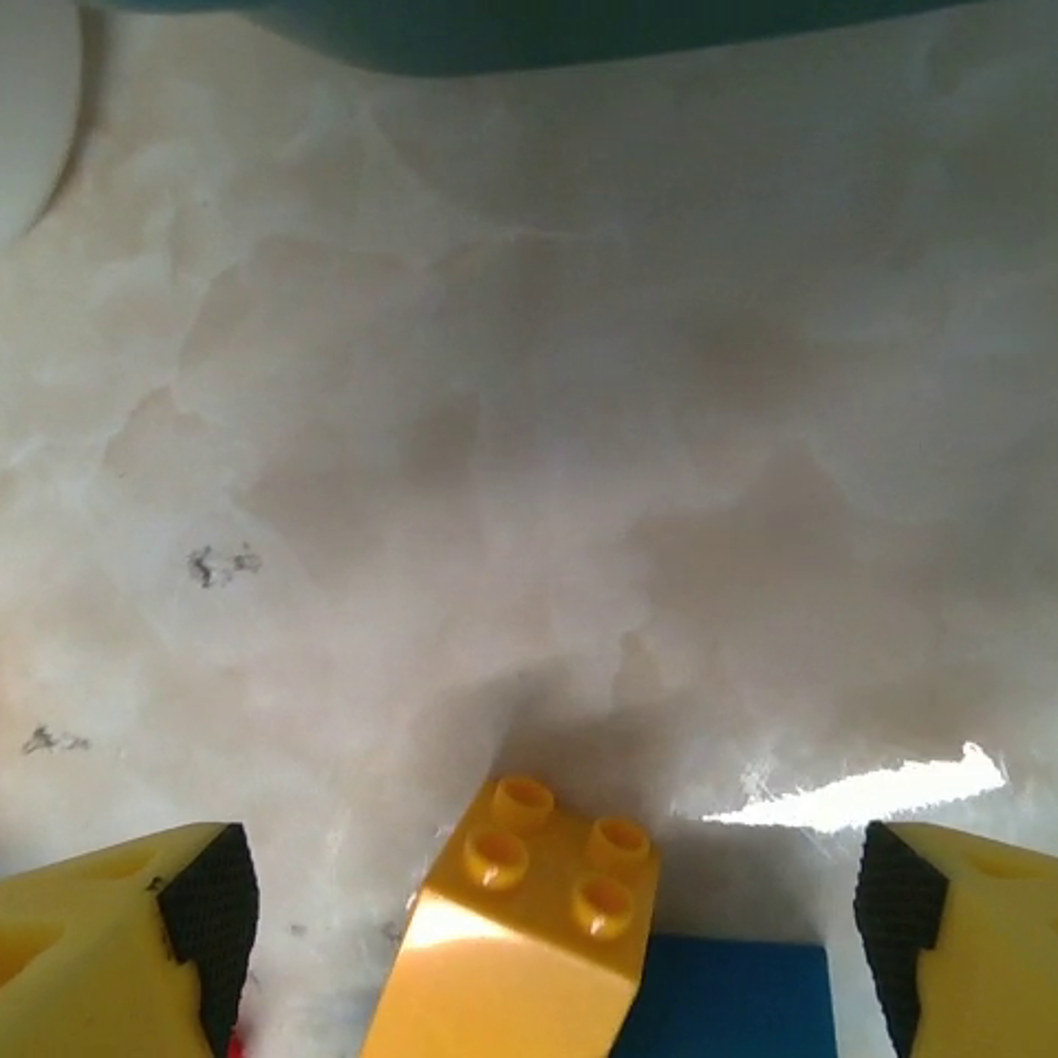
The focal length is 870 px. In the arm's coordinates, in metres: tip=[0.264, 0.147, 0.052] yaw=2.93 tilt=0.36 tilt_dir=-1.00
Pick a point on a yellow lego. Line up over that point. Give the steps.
Yellow lego: at (521, 953)
Going straight down, the gripper lands at: (631, 705)
Offset right in the image ≈ -0.009 m
Offset up in the image ≈ -0.022 m
Image right, in the arm's axes = (cos(yaw), sin(yaw)) = (cos(2.93), sin(2.93)) = (-0.978, 0.210)
Image up, in the arm's axes = (-sin(yaw), cos(yaw)) = (-0.210, -0.978)
Move = offset right × image right + offset up × image up = -0.009 × (-0.978, 0.210) + (-0.022) × (-0.210, -0.978) = (0.013, 0.020) m
Target = tip + move = (0.264, 0.147) + (0.013, 0.020) = (0.277, 0.167) m
Length of the move = √(0.013² + 0.020²) = 0.024 m
Already lined up (within 0.02 m)? 0.024 ≥ 0.02, so no
